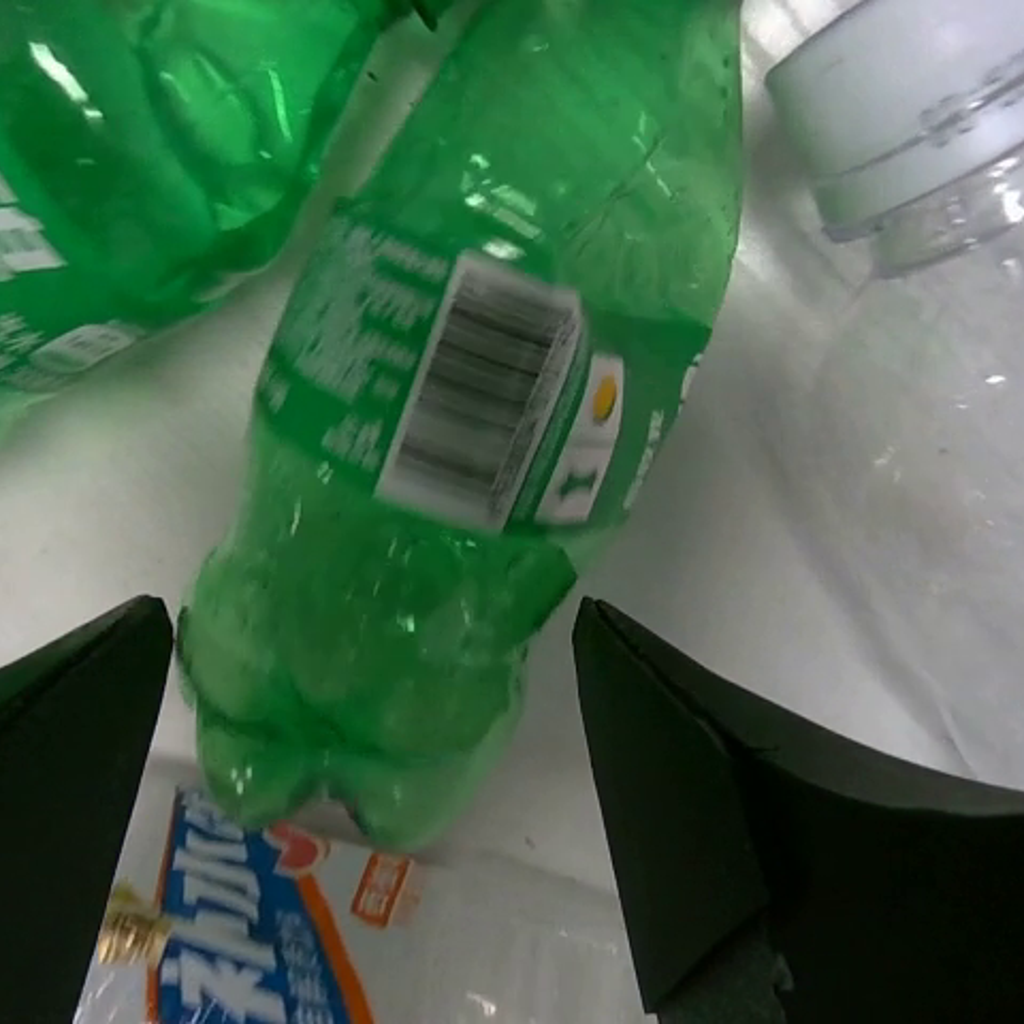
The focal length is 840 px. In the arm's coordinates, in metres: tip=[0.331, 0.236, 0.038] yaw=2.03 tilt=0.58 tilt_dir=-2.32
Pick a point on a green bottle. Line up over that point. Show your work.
Green bottle: at (493, 336)
Spot straight below the gripper: (370, 617)
Error right in the image ≈ 0.023 m
Error up in the image ≈ 0.054 m
Image right, in the arm's axes = (cos(yaw), sin(yaw)) = (cos(2.03), sin(2.03)) = (-0.443, 0.896)
Image up, in the arm's axes = (-sin(yaw), cos(yaw)) = (-0.896, -0.443)
Move = error right * image right + error up * image up = 0.023 * (-0.443, 0.896) + 0.054 * (-0.896, -0.443) = (-0.059, -0.003) m
Target = tip + move = (0.331, 0.236) + (-0.059, -0.003) = (0.272, 0.233) m
Distance to move = sqrt((-0.059)^2 + (-0.003)^2) = 0.059 m
Lined up to begin with (within 0.02 m)? 0.059 >= 0.02, so no
